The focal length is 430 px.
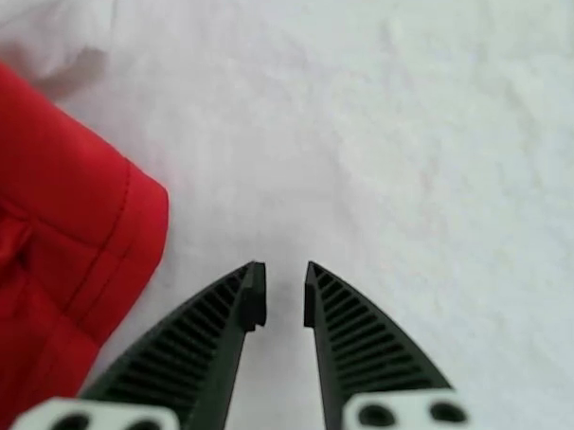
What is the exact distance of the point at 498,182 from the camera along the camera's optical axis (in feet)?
0.417

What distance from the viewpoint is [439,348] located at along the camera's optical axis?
0.421 ft

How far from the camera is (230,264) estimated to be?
0.138m

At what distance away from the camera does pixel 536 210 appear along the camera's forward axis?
126mm

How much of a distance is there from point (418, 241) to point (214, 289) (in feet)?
0.205

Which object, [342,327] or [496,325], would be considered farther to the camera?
[496,325]

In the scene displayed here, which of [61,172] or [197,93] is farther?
[197,93]

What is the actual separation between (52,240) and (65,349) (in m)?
0.036

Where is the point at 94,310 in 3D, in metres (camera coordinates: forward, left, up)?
(0.133, 0.060, -0.030)

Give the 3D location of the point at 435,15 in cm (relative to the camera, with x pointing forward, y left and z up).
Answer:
(13.1, -4.5, 6.0)

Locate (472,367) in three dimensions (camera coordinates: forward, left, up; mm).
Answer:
(127, -55, -45)

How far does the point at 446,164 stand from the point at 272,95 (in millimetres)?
58

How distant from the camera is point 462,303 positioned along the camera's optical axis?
0.128 m

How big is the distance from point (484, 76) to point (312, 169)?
0.058 metres

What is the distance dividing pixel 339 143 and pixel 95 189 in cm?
7.3

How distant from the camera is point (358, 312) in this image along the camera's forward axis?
0.103 metres

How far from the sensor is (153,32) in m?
0.142

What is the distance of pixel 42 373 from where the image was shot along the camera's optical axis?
0.128m

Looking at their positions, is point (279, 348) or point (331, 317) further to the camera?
point (279, 348)

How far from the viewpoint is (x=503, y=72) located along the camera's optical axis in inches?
5.03

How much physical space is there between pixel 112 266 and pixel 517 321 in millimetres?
120
